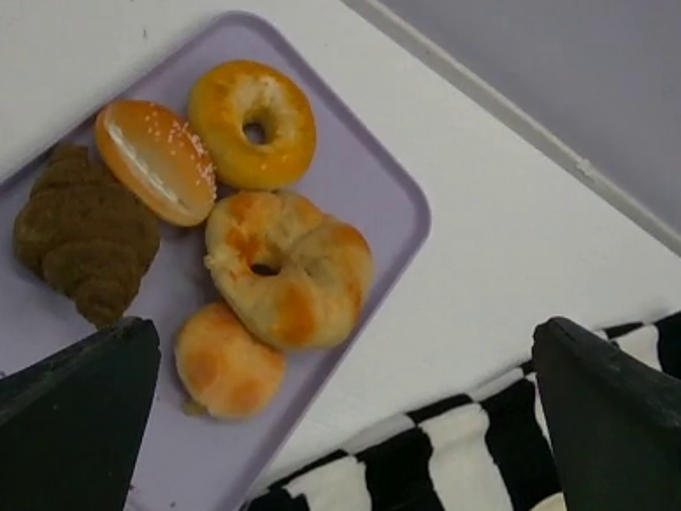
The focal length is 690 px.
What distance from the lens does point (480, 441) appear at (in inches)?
19.52

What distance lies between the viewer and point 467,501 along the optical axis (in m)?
0.476

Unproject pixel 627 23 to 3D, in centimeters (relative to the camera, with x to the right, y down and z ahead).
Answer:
(22.8, -18.4, 53.1)

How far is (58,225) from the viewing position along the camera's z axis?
34.8cm

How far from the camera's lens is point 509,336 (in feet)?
1.808

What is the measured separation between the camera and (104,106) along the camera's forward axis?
420 mm

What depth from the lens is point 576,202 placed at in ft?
2.114

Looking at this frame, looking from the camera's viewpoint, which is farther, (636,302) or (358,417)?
(636,302)

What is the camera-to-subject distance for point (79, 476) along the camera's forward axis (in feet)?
0.372

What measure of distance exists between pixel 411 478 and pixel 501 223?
0.771 ft

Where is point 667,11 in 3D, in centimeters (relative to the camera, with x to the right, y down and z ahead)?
(25.1, -18.7, 51.1)

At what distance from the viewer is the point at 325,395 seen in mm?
453

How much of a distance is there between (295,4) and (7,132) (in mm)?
241

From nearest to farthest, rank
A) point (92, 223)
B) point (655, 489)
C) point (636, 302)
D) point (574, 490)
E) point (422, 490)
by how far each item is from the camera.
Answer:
point (655, 489), point (574, 490), point (92, 223), point (422, 490), point (636, 302)

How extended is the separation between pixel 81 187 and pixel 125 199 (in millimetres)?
23

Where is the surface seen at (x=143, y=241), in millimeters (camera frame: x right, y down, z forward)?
(-103, -7, 366)

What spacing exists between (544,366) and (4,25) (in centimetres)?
39.5

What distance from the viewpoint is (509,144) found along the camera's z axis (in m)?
0.617

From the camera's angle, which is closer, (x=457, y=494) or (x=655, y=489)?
(x=655, y=489)

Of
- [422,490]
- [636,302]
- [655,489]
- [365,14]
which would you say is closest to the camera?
[655,489]

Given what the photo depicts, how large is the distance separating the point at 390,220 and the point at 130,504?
0.865 feet

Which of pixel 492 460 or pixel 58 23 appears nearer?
pixel 58 23

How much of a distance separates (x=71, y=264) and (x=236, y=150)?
123mm
